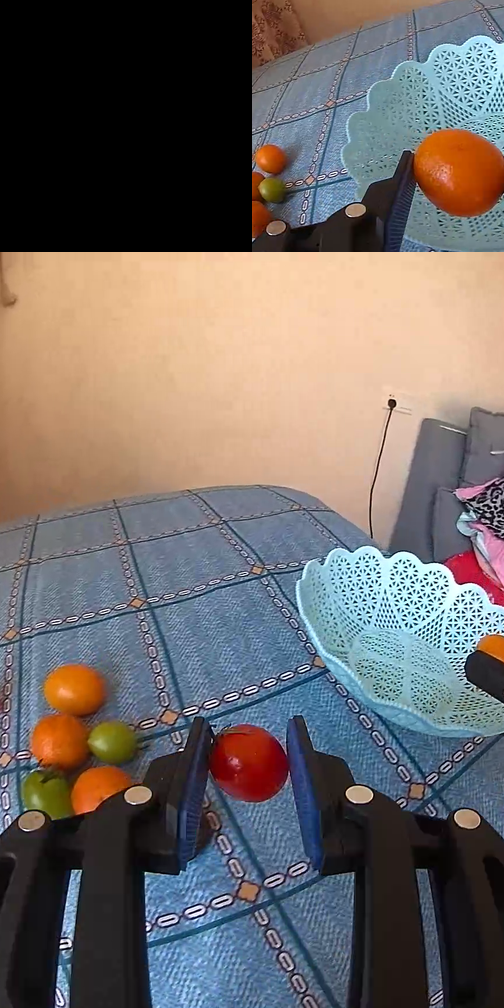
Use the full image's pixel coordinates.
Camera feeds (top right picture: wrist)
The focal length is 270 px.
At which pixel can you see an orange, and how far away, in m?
[460,171], 0.100 m

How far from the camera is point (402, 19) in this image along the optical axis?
52.6 centimetres

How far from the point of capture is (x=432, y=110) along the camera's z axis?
259 mm

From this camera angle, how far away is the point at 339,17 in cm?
118.8

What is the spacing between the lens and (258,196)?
286 millimetres

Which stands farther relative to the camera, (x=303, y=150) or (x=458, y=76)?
(x=303, y=150)

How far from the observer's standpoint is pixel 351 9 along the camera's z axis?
1.154 metres

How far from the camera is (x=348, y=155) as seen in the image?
19.3 centimetres

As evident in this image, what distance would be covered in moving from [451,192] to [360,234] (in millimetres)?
40

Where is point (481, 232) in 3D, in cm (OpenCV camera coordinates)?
(5.8, 6.7, 15.0)

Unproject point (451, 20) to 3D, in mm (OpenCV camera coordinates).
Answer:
(118, -177, 424)

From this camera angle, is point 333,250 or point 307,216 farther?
point 307,216

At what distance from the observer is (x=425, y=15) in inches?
19.22

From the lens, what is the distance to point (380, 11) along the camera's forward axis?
1141mm

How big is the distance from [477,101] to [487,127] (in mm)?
35

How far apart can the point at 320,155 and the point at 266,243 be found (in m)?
0.248

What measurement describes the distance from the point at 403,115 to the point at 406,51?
0.182 metres

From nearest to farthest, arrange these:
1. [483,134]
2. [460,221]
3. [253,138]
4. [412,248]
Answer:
[460,221] → [412,248] → [483,134] → [253,138]
